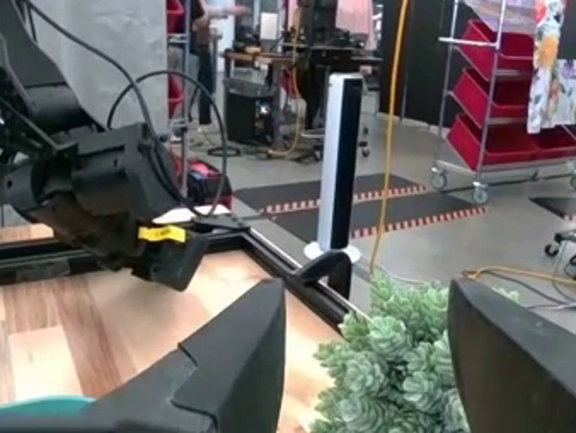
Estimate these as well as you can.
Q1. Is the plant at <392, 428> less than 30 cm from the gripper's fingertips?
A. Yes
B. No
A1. A. Yes

